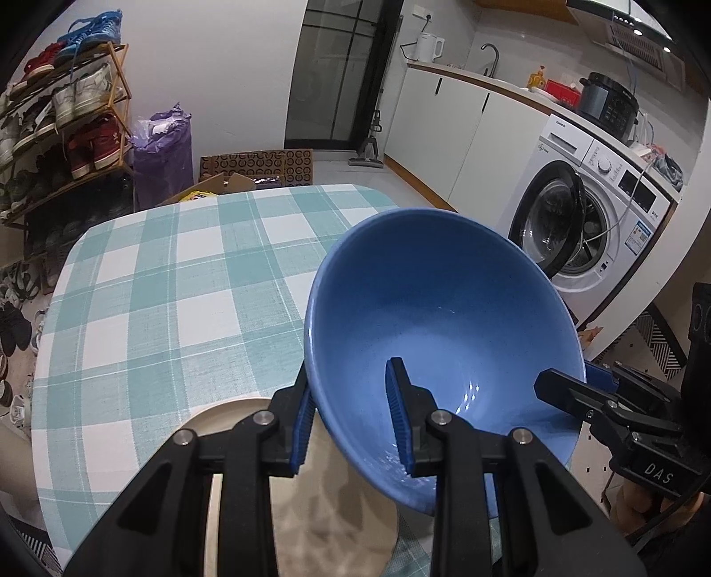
For this image, determine the depth of the point at [297, 357]. Use a full sentence.
Answer:
Seen from the camera, the point at [297, 357] lies at a depth of 11.4in.
Who's closer to the camera, the point at [180, 357] or the point at [554, 444]? Use a full sentence.
Answer:
In this photo, of the point at [180, 357] and the point at [554, 444], the one closer to the camera is the point at [554, 444].
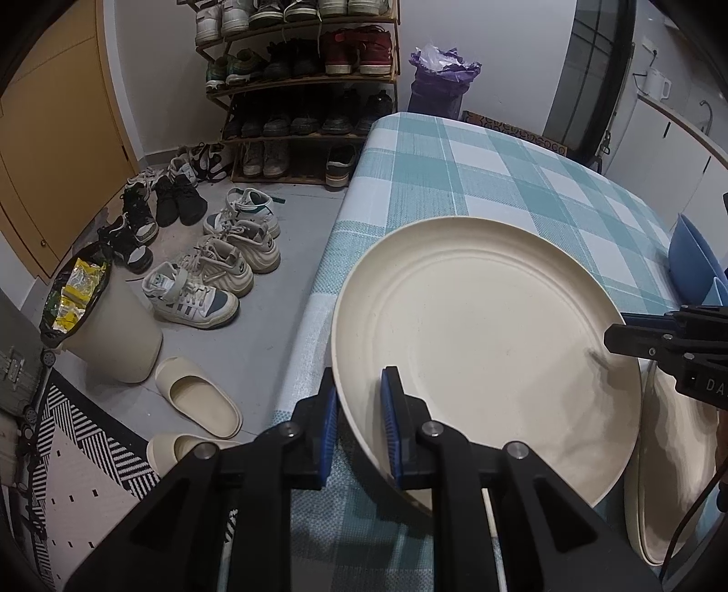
For this image, determine the depth of the point at [315, 236]. Use a full sentence.
Answer:
Seen from the camera, the point at [315, 236] lies at a depth of 32.3in.
Who's closer to the camera, the point at [249, 213] or the point at [191, 466]? Use a full sentence.
Answer:
In this photo, of the point at [249, 213] and the point at [191, 466], the one closer to the camera is the point at [191, 466].
